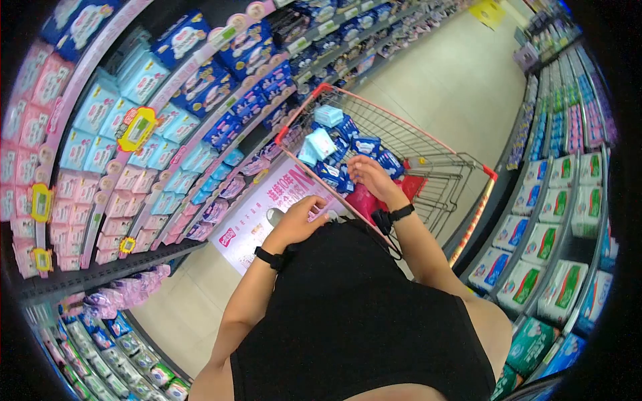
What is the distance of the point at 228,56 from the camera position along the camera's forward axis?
1.521ft

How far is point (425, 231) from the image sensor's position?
41.2 cm

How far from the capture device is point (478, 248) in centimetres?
103.8

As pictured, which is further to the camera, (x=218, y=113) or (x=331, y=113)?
(x=331, y=113)

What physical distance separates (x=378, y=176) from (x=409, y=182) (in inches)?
19.65

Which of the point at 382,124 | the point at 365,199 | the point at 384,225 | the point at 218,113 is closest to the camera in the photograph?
the point at 384,225

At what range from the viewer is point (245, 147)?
1019 mm

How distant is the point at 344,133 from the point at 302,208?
1.995 ft

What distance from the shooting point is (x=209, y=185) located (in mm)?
974

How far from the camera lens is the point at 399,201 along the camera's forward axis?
1.540 ft

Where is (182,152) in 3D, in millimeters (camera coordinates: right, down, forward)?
(-448, -138, 613)

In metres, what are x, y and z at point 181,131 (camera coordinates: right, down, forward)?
(-0.420, -0.195, 0.555)

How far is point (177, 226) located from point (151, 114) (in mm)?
784

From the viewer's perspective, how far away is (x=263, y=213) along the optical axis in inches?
58.52

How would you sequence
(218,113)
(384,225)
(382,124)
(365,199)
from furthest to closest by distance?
(365,199), (382,124), (218,113), (384,225)

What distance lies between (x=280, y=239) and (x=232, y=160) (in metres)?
0.698

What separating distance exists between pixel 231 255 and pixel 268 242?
4.028 ft

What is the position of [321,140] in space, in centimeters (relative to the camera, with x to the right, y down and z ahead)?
(4.5, -21.2, 84.0)

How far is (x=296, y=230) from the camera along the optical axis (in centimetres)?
44.5

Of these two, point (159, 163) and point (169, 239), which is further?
point (169, 239)

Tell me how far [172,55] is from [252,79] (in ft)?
1.033

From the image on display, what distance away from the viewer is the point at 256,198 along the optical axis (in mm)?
1439

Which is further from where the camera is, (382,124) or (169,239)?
(169,239)
